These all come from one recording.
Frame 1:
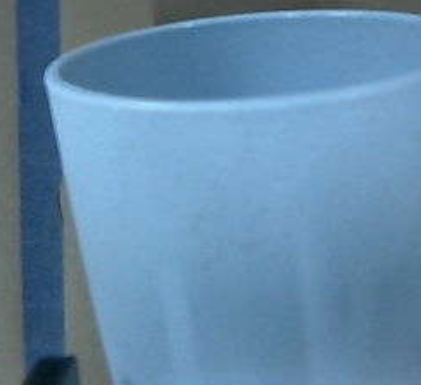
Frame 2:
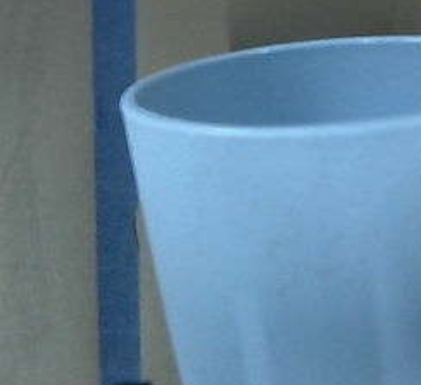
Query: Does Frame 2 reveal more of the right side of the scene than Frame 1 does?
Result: No.
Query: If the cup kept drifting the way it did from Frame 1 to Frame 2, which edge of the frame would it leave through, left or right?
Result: Right.
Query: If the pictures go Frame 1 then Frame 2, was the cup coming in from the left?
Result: Yes.
